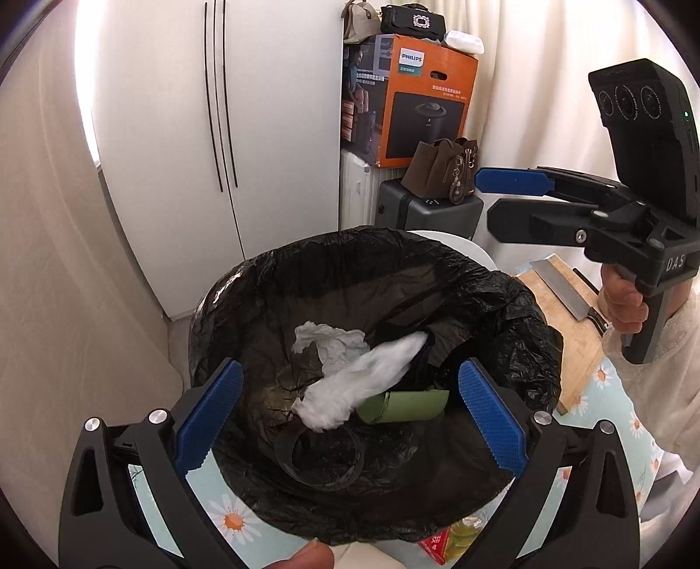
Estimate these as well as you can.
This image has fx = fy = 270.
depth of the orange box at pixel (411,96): 30.2 inches
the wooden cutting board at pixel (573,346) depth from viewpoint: 13.6 inches
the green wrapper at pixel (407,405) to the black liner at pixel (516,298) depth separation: 1.9 inches
